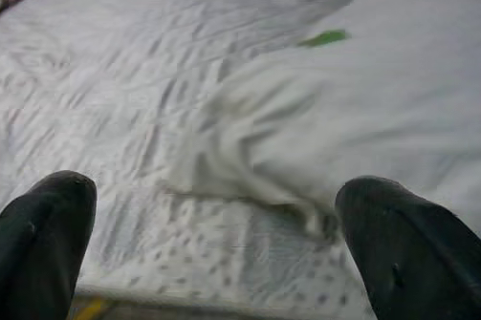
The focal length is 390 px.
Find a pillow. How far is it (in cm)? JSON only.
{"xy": [393, 100], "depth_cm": 28.6}
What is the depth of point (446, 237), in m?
0.066
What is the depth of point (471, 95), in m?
0.266
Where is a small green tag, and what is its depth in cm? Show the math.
Pixel: (329, 36)
Edge pixels: (298, 45), (346, 32)
Size in the image = √((346 − 298)² + (45 − 32)²) = 50 px
Physical size ≈ 4.4 cm
Distance = focal length × physical size ÷ size in the image = 390 × 4.4 ÷ 50 = 34.3 cm
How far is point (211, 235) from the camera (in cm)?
37.5
